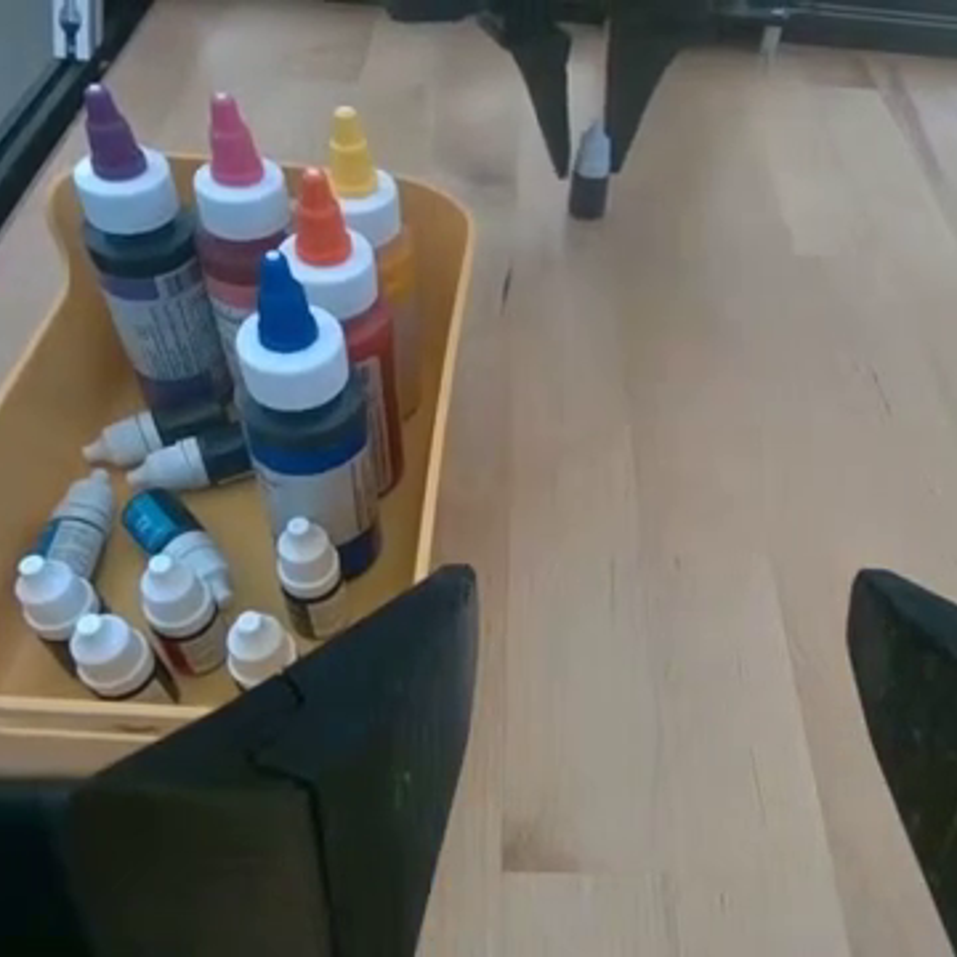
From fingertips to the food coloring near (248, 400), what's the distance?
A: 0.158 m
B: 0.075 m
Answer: A
